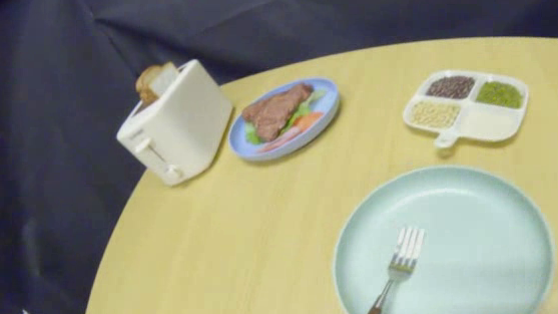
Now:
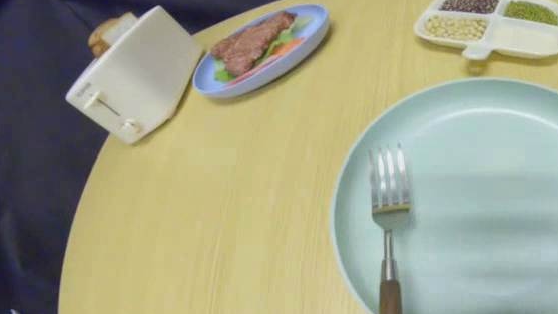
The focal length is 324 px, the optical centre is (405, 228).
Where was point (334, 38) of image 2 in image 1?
[342, 114]
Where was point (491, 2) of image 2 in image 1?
[468, 85]
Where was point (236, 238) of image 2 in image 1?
[264, 271]
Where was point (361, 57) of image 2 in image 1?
[362, 137]
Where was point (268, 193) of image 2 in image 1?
[289, 241]
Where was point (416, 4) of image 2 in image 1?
[410, 82]
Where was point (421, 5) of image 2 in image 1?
[413, 85]
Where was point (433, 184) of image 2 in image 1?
[402, 242]
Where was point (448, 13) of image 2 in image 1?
[431, 98]
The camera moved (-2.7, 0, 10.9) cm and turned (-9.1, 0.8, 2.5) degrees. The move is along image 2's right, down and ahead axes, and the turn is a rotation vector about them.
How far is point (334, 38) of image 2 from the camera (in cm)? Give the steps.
In image 1: (342, 114)
Lens distortion: too large to triangulate
Depth ≈ 33.9 cm
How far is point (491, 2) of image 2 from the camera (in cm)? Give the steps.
In image 1: (468, 85)
Lens distortion: too large to triangulate
Depth ≈ 29.8 cm
